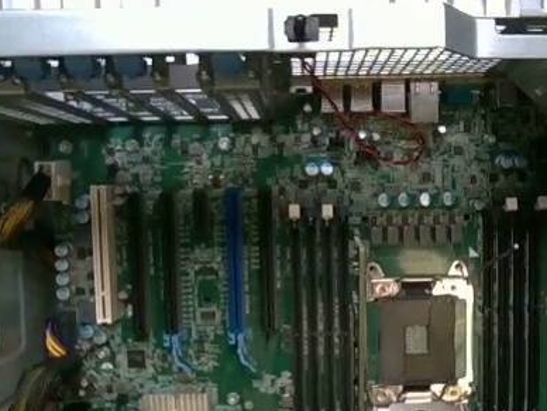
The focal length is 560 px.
* **distance camera to the socket @ (419, 339):** 35.4 cm
* **farther from lens, pixel (20, 180) or pixel (212, 57):** pixel (20, 180)
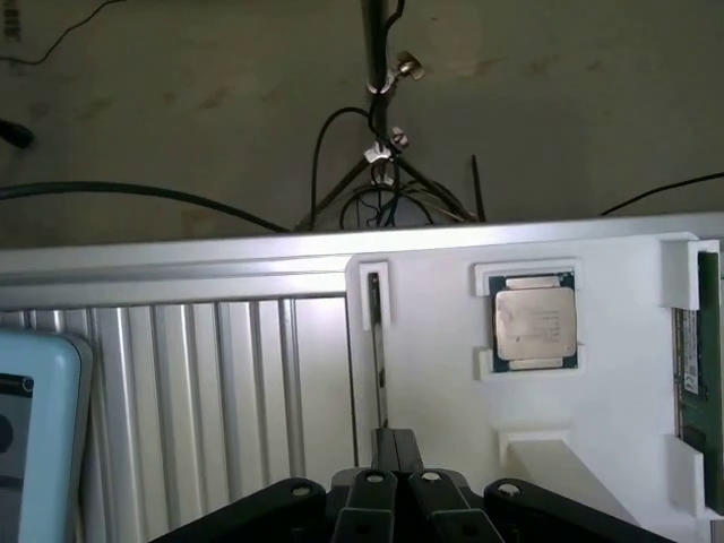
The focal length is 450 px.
* **distance camera to the processor @ (535, 321):** 23.7 cm
